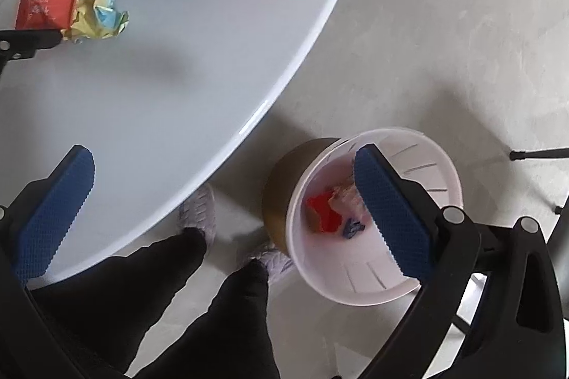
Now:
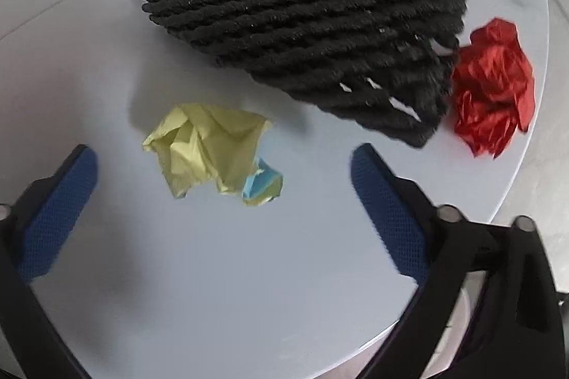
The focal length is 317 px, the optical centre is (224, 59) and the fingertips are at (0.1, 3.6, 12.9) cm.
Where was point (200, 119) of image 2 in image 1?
[79, 5]
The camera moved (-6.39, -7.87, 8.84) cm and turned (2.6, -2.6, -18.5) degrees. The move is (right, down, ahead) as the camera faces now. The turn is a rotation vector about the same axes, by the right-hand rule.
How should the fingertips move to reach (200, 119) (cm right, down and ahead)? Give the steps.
Same point in image 1: (79, 5)
Lens distortion: too large to triangulate
Estimated depth ≈ 11.9 cm
Right of the camera = (x − centre x) × depth ÷ focal length = (200 − 224) × 11.9 ÷ 317 = -0.9 cm
Down from the camera = (y − centre y) × depth ÷ focal length = (119 − 59) × 11.9 ÷ 317 = 2.3 cm
From the fingertips = (right, down, depth) − fingertips = (-0.9, 2.3, 11.9) − (0.1, 3.6, 12.9) = (-1.0, -1.3, -1.0) cm
Would the fingertips close on that exact spot? maybe
